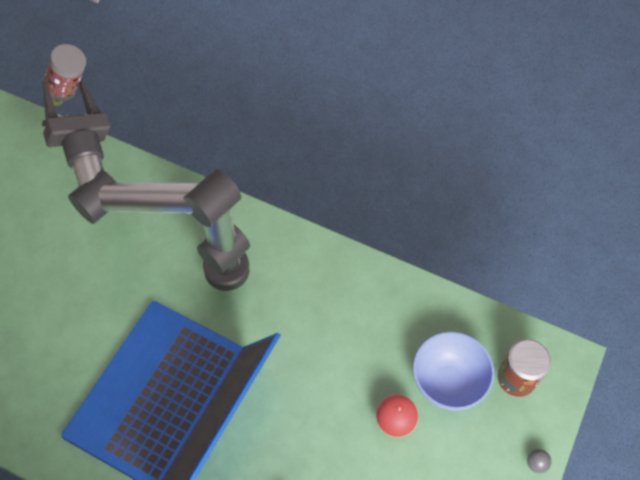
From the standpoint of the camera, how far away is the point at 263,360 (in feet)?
5.023

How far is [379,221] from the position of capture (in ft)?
8.701

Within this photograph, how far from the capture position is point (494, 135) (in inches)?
110.13

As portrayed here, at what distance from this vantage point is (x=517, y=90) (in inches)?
113.22

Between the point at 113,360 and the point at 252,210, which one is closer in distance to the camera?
the point at 113,360

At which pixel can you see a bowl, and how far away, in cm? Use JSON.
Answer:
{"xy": [453, 371], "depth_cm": 171.4}

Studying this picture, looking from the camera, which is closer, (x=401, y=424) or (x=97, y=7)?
(x=401, y=424)

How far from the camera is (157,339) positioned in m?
1.718

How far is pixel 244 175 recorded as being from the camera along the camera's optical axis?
2709 mm

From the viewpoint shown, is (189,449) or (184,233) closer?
(189,449)

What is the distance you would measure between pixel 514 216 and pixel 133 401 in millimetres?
1395

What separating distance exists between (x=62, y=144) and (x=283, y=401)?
608 mm

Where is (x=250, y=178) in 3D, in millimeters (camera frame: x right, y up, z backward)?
(-203, 179, -2705)

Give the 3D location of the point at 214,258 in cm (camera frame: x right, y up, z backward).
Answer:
(-18.9, -3.3, -166.4)

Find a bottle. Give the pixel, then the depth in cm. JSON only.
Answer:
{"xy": [64, 72], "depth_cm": 163.6}

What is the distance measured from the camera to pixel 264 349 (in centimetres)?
155.5

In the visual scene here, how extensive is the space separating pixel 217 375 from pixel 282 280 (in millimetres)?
229

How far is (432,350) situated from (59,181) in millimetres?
821

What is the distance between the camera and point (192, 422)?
1.648 metres
